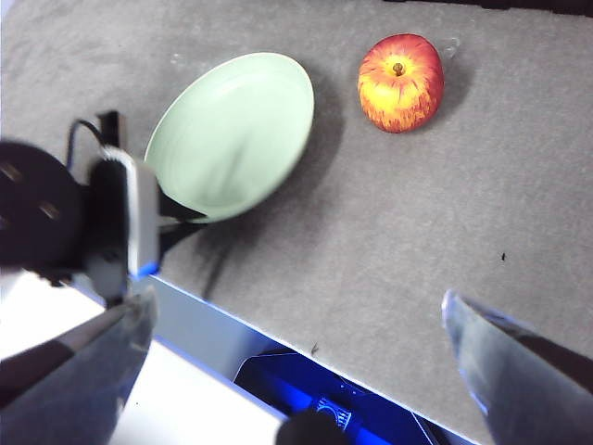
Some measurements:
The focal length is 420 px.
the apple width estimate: 2.6 inches
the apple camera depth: 12.6 inches
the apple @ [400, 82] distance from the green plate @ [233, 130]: 7.9 inches
